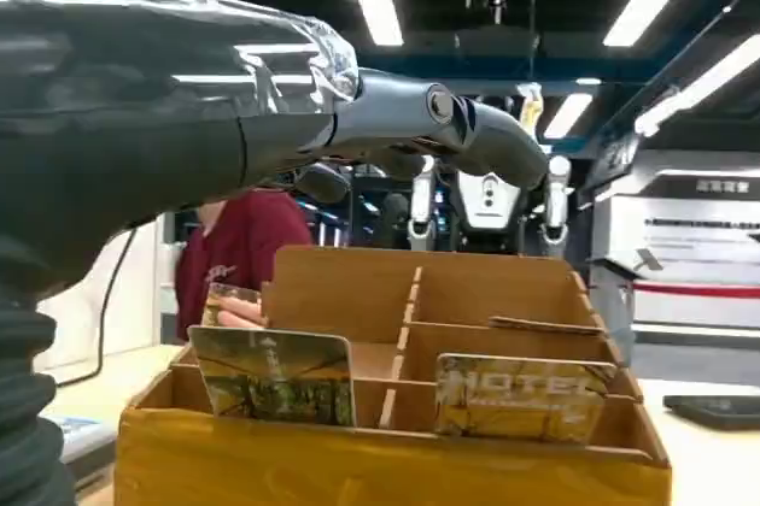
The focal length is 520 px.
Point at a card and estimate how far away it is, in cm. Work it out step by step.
Pixel: (275, 372)
Edge pixels: (201, 369), (351, 381)
Size in pixels = sqrt((351 - 201)**2 + (381 - 369)**2) = 150 px
Real size ~ 5.3 cm
Depth = focal length * real size / size in pixels = 520 * 5.3 / 150 = 18.4 cm
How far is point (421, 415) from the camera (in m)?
0.213
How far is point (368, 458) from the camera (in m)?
0.183
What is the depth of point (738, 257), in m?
5.781
